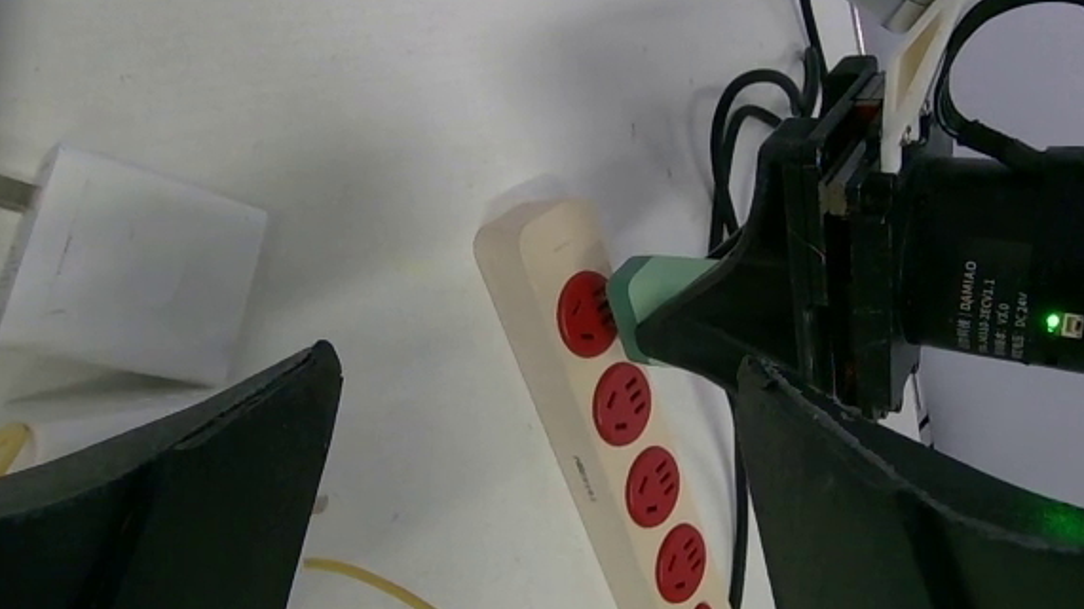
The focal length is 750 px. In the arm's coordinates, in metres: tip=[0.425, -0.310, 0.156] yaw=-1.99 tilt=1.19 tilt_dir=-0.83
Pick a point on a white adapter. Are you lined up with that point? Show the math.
White adapter: pixel (131, 266)
Where the gripper would land, going straight down: (256, 368)
Gap right in the image ≈ -0.049 m
Gap up in the image ≈ 0.025 m
Image right, in the arm's axes = (cos(yaw), sin(yaw)) = (cos(-1.99), sin(-1.99)) = (-0.407, -0.913)
Image up, in the arm's axes = (-sin(yaw), cos(yaw)) = (0.913, -0.407)
Move = gap right × image right + gap up × image up = -0.049 × (-0.407, -0.913) + 0.025 × (0.913, -0.407) = (0.043, 0.035) m
Goal = tip + move = (0.425, -0.310) + (0.043, 0.035) = (0.468, -0.275) m
Length of the move = √(0.043² + 0.035²) = 0.055 m
Lined up (within 0.02 m)? 0.055 ≥ 0.02, so no
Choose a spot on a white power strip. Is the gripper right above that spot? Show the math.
White power strip: pixel (543, 264)
Where the gripper would land, going straight down: (256, 368)
Gap right in the image ≈ 0.101 m
Gap up in the image ≈ 0.044 m
Image right, in the arm's axes = (cos(yaw), sin(yaw)) = (cos(-1.99), sin(-1.99)) = (-0.407, -0.913)
Image up, in the arm's axes = (-sin(yaw), cos(yaw)) = (0.913, -0.407)
Move = gap right × image right + gap up × image up = 0.101 × (-0.407, -0.913) + 0.044 × (0.913, -0.407) = (-0.001, -0.110) m
Goal = tip + move = (0.425, -0.310) + (-0.001, -0.110) = (0.424, -0.420) m
Length of the move = √((-0.001)² + (-0.110)²) = 0.110 m
Lined up (within 0.02 m)? 0.110 ≥ 0.02, so no
